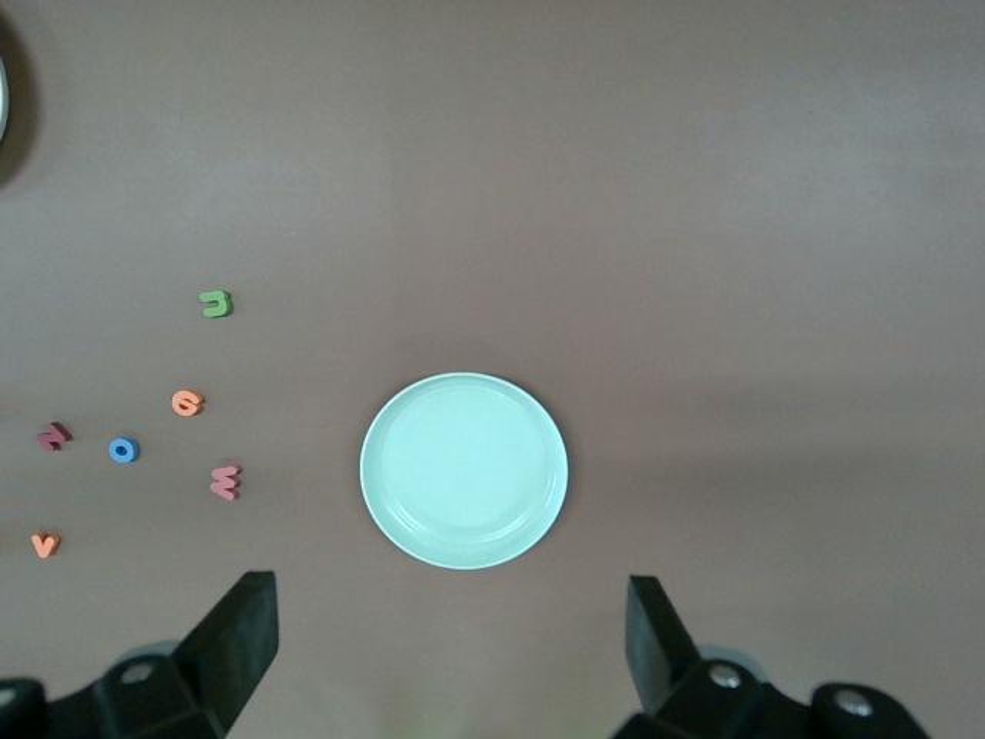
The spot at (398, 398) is 26 millimetres above the table.
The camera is 564 millimetres above the table.
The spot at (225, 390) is 0 millimetres above the table.
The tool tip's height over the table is 414 millimetres.
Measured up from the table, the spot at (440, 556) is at 18 millimetres.
